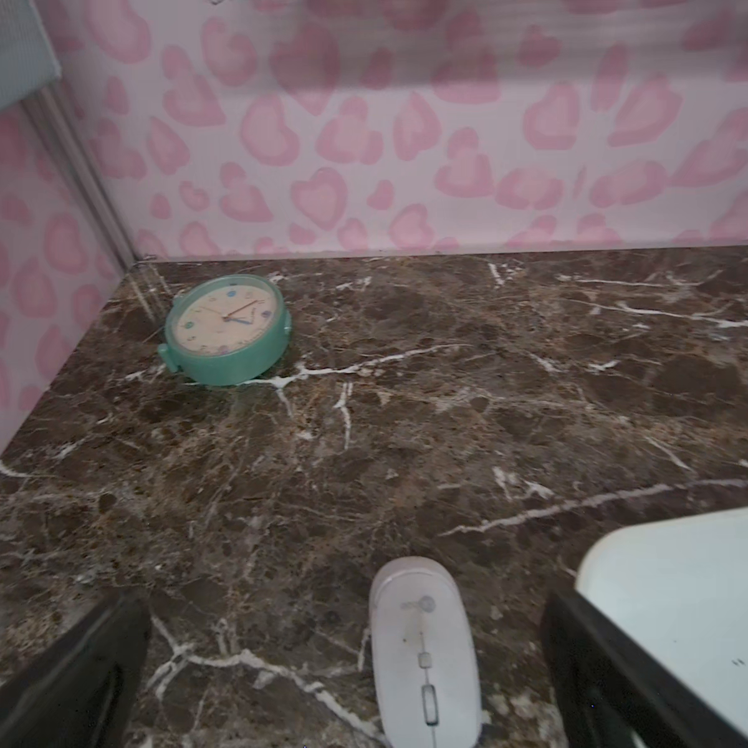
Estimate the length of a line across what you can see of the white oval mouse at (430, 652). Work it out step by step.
Physical span ≈ 5.8 cm
Edge pixels: (371, 661), (474, 647)
Span in pixels = √((474 - 371)² + (661 - 647)²) = 104 px
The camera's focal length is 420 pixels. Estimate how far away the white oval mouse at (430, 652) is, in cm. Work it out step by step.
Depth = focal length × physical span / span in pixels = 420 × 5.8 / 104 = 23.4 cm
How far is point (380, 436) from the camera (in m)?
0.36
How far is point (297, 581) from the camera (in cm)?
29.3
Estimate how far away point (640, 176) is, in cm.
44.9
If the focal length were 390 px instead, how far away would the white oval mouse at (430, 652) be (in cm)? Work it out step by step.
Depth = focal length × physical span / span in pixels = 390 × 5.8 / 104 = 21.8 cm
